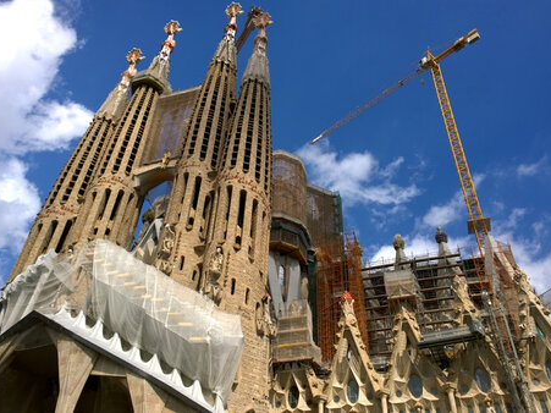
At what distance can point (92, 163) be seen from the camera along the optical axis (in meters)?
35.1

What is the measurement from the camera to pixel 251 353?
22.7m

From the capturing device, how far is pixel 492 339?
2607 centimetres

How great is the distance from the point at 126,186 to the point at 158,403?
18509mm

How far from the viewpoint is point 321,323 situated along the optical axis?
34090 mm

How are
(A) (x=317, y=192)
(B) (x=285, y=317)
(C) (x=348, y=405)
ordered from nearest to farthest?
(C) (x=348, y=405) → (B) (x=285, y=317) → (A) (x=317, y=192)

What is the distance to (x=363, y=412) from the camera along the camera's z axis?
83.7 ft

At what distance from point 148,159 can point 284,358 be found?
17.0 m

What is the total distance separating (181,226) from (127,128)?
12.8m

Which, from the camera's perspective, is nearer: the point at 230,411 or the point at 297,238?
the point at 230,411

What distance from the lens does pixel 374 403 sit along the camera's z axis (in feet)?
84.0

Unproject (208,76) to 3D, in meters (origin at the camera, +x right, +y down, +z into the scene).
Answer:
(-4.88, -9.45, 37.66)

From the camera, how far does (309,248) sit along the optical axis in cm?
3865

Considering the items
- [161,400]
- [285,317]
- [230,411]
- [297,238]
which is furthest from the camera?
[297,238]

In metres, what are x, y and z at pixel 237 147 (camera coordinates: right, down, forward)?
(-2.23, -3.48, 30.47)

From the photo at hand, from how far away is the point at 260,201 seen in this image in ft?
93.4

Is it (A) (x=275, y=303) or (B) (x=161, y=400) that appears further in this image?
(A) (x=275, y=303)

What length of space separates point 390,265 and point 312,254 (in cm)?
593

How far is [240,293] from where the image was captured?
23.8m

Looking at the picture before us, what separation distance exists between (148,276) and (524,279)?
65.7ft

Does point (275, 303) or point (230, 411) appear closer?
point (230, 411)

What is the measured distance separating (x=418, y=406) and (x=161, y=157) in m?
22.8

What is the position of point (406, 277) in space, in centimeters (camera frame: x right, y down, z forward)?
(811, 443, 3215)
